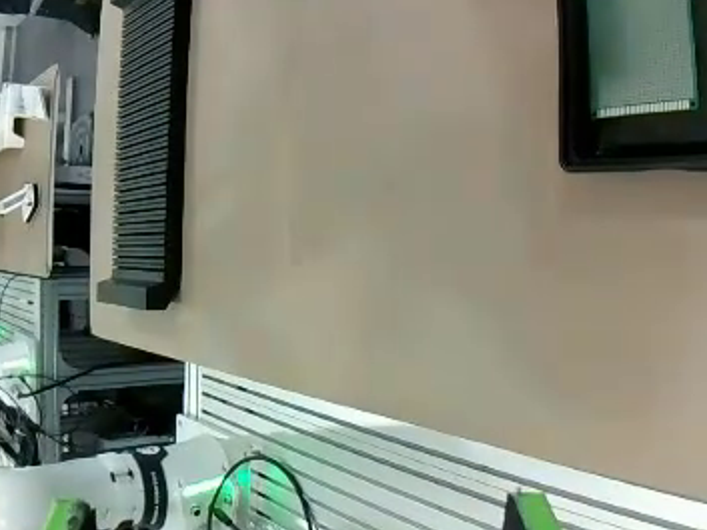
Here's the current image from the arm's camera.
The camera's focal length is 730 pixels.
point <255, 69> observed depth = 77.7cm
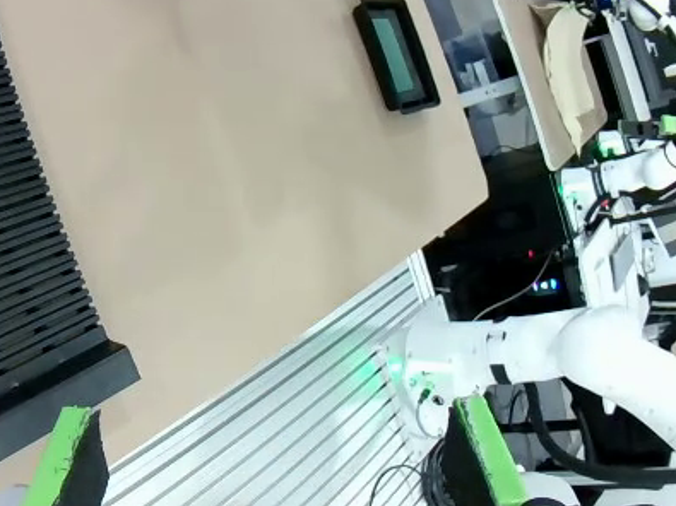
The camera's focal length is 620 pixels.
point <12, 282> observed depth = 41.2cm
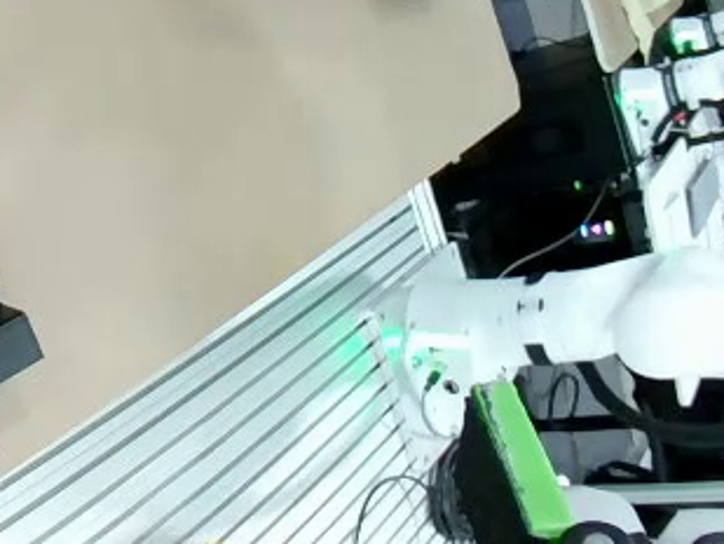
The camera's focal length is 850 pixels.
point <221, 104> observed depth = 66.6cm
